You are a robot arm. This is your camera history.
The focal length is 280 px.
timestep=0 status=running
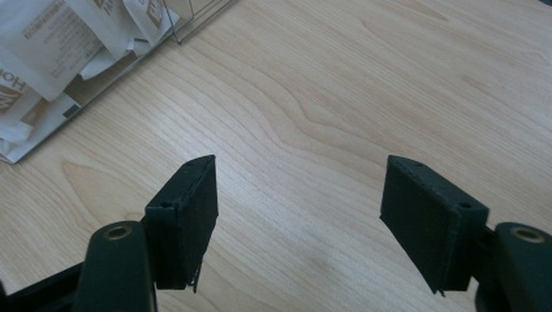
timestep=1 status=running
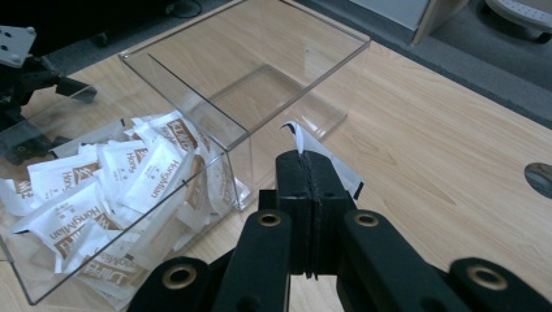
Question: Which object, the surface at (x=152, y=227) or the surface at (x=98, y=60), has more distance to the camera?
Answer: surface at (x=98, y=60)

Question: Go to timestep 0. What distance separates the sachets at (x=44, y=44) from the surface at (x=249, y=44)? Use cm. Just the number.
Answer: 12.9

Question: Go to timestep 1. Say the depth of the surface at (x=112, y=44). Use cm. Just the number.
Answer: 136.2

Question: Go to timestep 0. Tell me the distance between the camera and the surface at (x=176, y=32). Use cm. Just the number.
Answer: 21.8

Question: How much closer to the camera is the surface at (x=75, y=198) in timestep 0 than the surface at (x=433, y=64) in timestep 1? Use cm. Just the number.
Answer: 117.1

